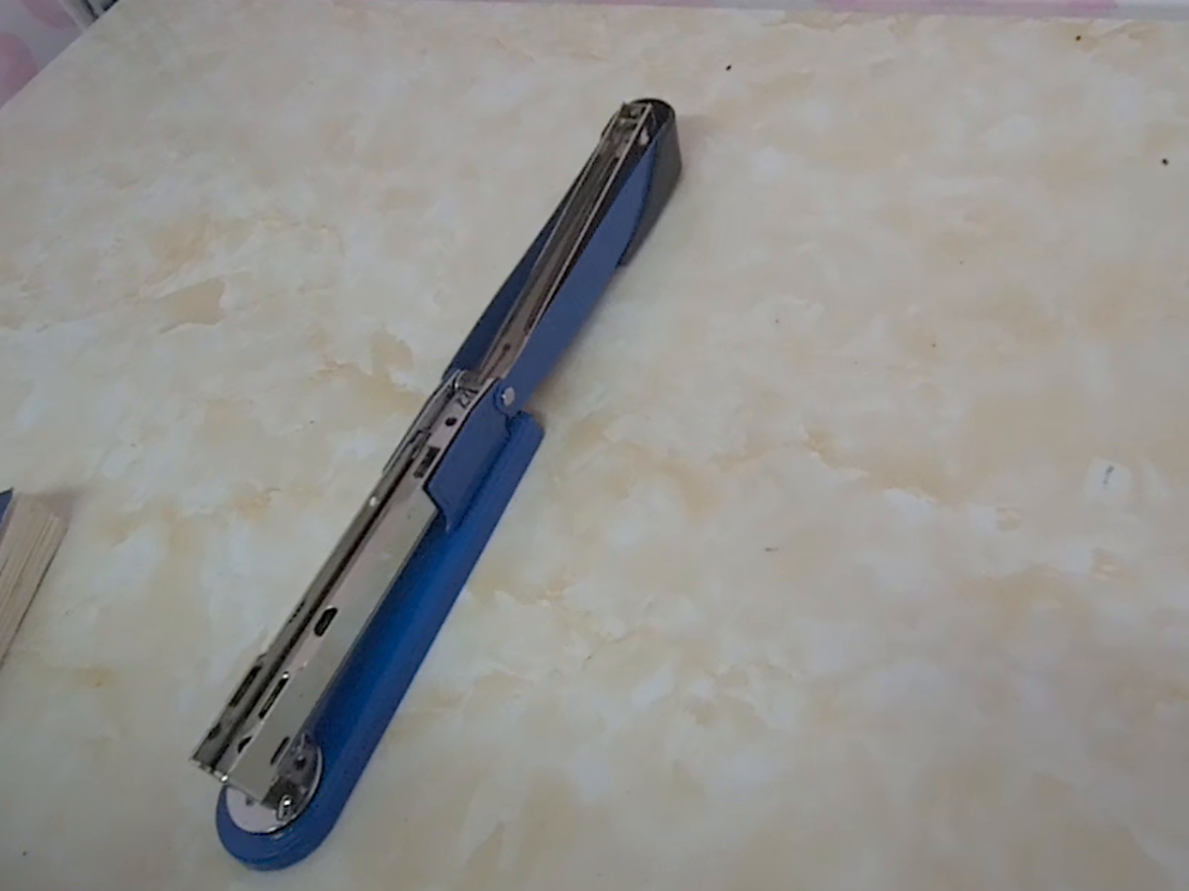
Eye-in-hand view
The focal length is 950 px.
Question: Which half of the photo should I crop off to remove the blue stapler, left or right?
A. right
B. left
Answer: B

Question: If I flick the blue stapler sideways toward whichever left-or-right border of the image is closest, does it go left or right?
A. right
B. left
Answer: B

